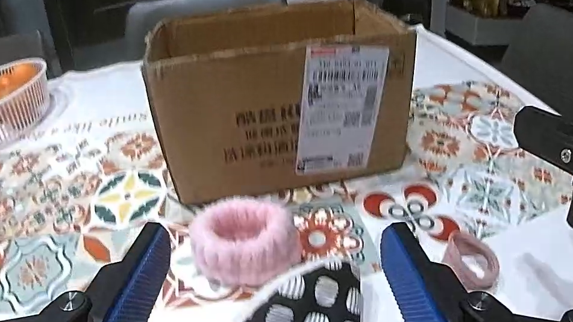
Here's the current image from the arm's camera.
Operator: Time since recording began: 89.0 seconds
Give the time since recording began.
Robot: 89.0 seconds
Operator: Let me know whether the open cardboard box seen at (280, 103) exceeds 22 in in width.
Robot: no
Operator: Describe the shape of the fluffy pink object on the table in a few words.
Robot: A round ring
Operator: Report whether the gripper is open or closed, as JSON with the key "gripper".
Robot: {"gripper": "open"}
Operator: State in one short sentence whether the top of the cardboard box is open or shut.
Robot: The top of the cardboard box is open.
